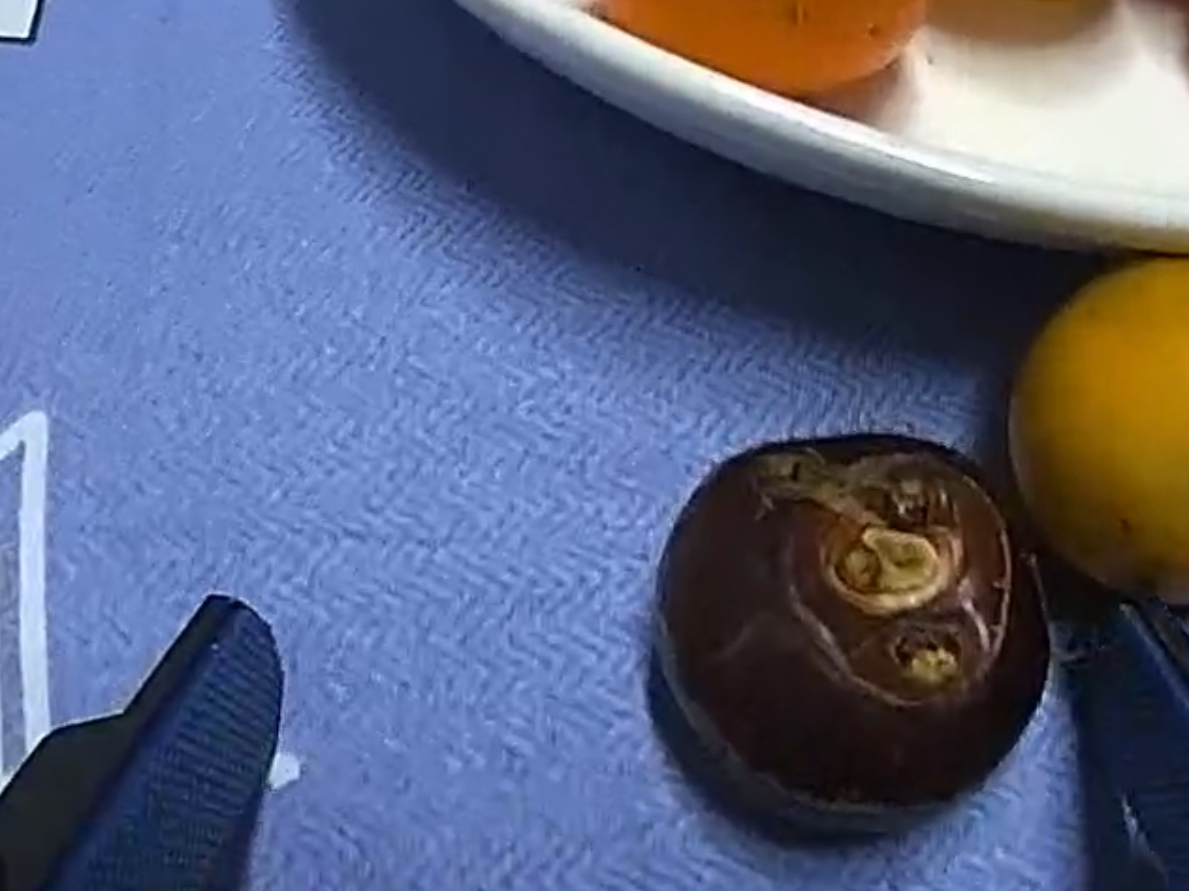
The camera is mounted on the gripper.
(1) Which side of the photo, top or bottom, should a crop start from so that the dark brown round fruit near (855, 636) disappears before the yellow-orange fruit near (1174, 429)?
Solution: bottom
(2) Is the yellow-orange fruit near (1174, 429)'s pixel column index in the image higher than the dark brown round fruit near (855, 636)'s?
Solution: yes
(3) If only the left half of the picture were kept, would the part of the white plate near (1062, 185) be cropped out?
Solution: yes
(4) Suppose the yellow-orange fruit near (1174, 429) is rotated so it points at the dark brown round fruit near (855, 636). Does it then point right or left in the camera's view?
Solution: left
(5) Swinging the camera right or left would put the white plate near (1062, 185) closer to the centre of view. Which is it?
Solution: right
